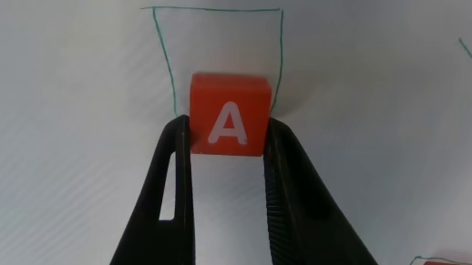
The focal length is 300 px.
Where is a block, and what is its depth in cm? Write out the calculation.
Position in the image: (230, 96)
Endpoints: (190, 112), (269, 116)
Span in pixels = sqrt((269 - 190)^2 + (116 - 112)^2) = 79 px
Actual span ≈ 2.9 cm
Depth = focal length * actual span / span in pixels = 300 * 2.9 / 79 = 11.0 cm
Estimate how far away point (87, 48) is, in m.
0.119
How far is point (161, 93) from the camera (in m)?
0.127
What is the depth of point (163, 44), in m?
0.117
